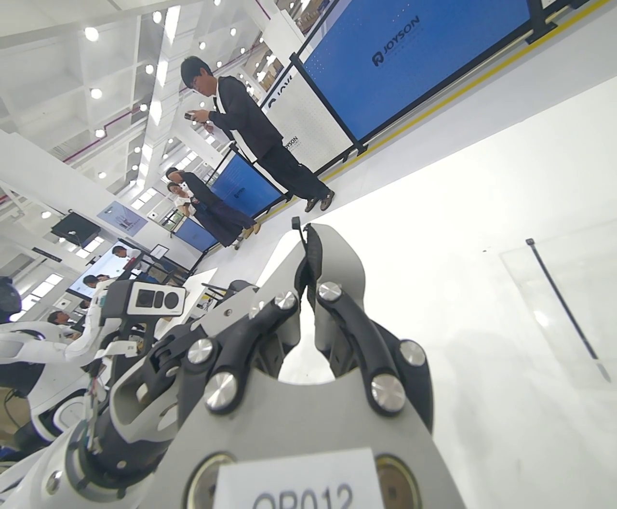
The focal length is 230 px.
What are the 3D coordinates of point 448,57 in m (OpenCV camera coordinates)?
(1.046, -1.451, 1.680)

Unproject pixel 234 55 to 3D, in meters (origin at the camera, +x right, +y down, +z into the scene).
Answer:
(-1.639, -3.937, 4.464)

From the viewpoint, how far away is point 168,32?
3559 millimetres

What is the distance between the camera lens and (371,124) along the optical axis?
221.6 cm

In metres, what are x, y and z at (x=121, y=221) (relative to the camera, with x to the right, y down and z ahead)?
(-3.594, -0.429, 4.002)

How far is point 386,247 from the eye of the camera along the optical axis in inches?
14.18

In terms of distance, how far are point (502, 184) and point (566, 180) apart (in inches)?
2.26

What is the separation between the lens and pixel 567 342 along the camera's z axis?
6.43 inches

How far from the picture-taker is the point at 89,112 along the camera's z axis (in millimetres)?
3824

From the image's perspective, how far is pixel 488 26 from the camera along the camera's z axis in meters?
1.498

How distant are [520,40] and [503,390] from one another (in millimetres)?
2459

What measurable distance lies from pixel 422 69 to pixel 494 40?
0.461 metres

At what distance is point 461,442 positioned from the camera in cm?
16.9

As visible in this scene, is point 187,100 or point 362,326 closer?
point 362,326

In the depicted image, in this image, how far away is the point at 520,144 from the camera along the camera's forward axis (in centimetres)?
29.5

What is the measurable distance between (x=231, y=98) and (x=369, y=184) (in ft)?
4.122

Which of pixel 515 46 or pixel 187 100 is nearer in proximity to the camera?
pixel 515 46

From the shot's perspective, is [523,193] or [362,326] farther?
[523,193]

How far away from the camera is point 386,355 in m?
0.066

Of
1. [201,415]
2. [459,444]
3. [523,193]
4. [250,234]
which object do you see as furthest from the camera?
[250,234]

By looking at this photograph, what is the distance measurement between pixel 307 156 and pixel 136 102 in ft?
13.228

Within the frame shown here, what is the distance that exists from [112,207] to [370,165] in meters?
4.673

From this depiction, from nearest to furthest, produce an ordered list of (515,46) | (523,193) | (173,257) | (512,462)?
(512,462)
(523,193)
(515,46)
(173,257)
